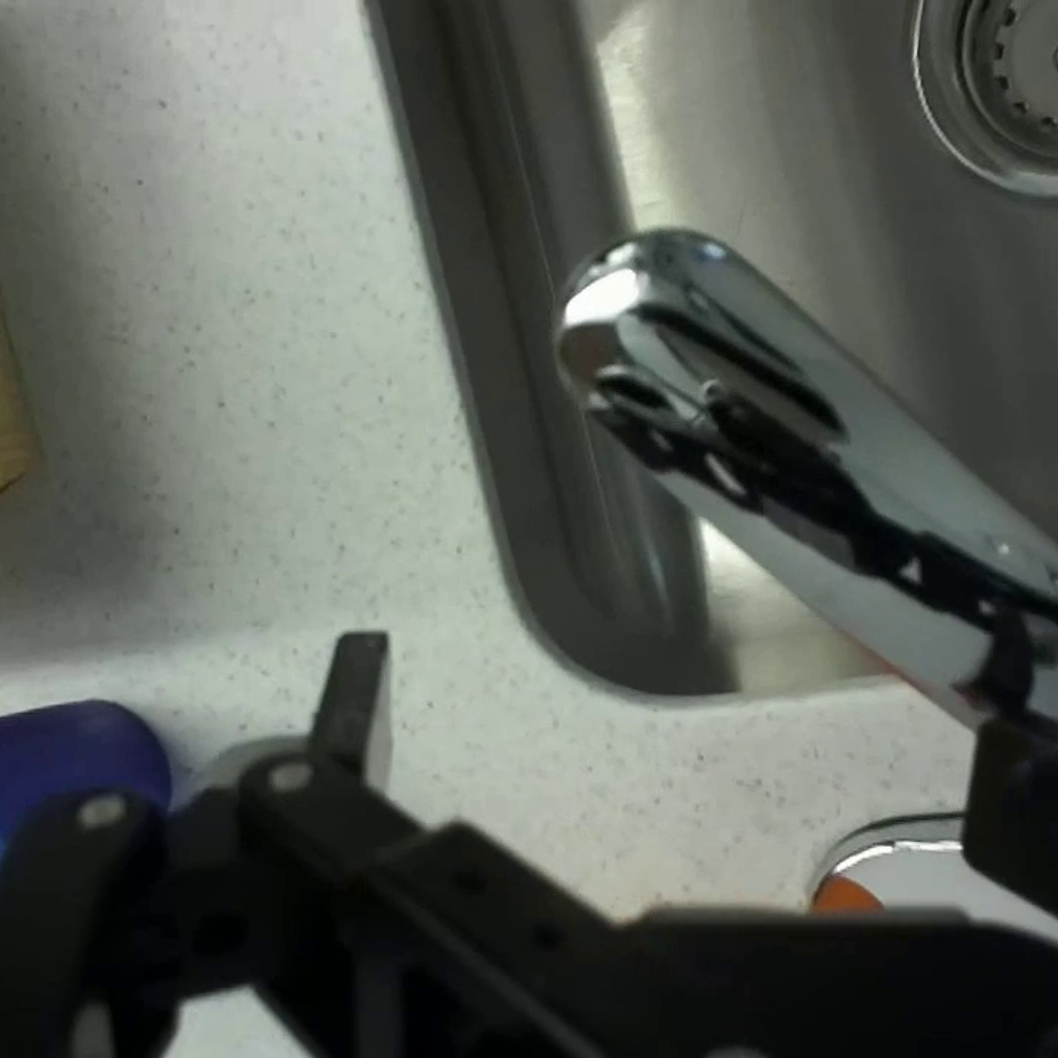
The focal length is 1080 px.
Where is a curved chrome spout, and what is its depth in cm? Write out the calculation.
Pixel: (713, 376)
Opposite edges: (890, 663), (1019, 516)
Apparent size = √((1019 - 890)² + (663 - 516)²) = 196 px
True size ≈ 2.3 cm
Depth = focal length · true size / apparent size = 1080 · 2.3 / 196 = 12.7 cm
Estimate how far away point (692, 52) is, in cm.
38.5
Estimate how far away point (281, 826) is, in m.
0.108
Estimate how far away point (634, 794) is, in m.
0.295
